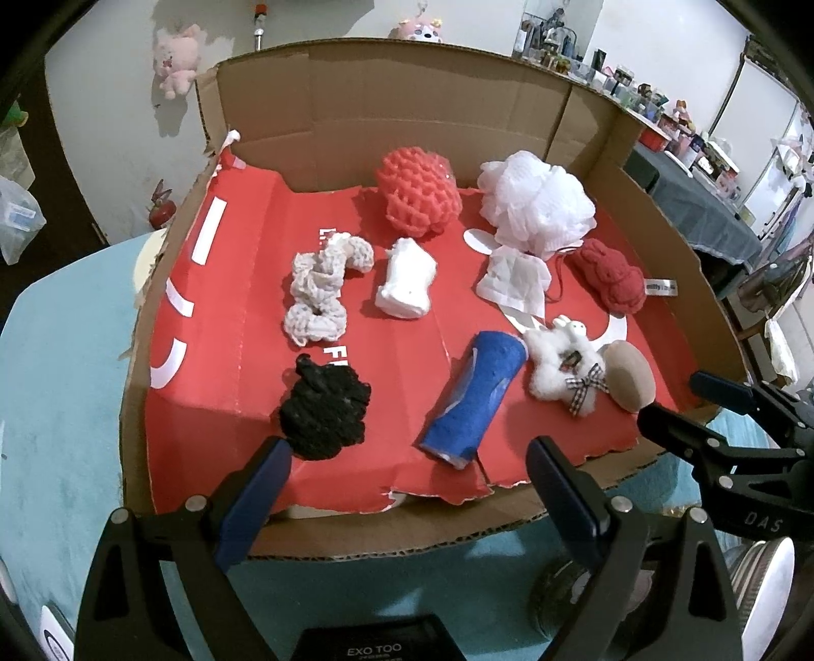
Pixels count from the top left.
[request] Putting the cream scrunchie at <320, 293> and the white tissue in a lunchbox without changing their sideways order in the image, on which side does the cream scrunchie at <320, 293> end up: left or right?
[reply] left
[request] Looking at the front of a transparency of this image, is the white bath pouf on the left or right of the cream scrunchie at <320, 293>?
[reply] right
[request] Pulling the checked bow toward the side edge of the photo it's closest to: left or right?
[reply] right
[request] Measuring x from the photo's centre, increasing to the left, is the white bath pouf's horizontal error negative or positive?
[reply] negative
[request] To centre the dark red plush in the photo, should the dark red plush be slid left or right, as seen from the camera?
[reply] left
[request] Turning the camera which way, left or right, would succeed in moving the dark red plush toward the centre of the frame?
[reply] right
